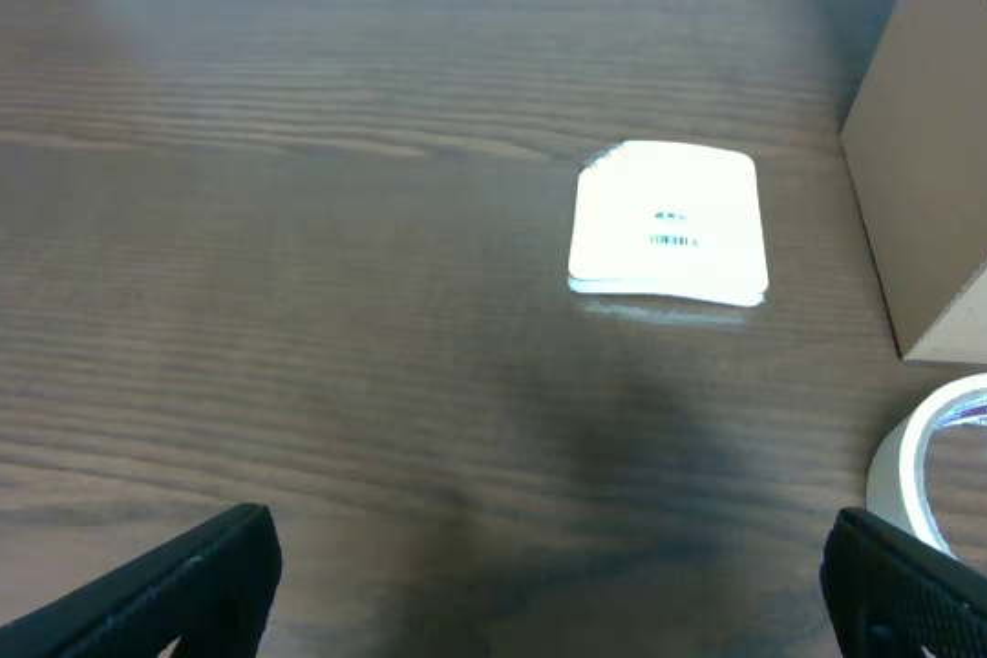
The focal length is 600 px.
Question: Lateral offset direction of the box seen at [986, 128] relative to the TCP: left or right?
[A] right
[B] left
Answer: A

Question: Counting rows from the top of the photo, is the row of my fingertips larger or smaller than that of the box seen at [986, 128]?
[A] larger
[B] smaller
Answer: A

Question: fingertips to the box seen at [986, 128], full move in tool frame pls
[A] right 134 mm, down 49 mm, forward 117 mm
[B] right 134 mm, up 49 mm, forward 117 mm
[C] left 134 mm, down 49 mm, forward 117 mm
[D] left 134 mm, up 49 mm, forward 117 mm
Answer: B

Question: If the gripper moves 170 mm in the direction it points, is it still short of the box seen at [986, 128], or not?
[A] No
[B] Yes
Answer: A

